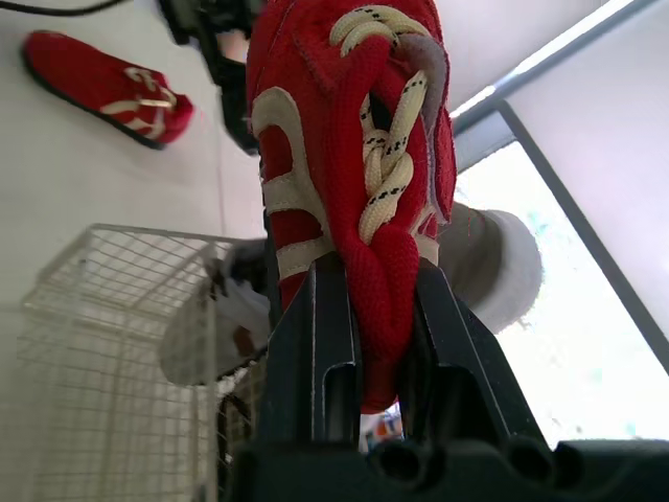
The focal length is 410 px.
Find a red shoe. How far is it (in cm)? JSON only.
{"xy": [361, 167], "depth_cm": 8.1}
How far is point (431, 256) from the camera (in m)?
0.09
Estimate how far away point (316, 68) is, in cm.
9.2
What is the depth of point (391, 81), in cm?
8.7
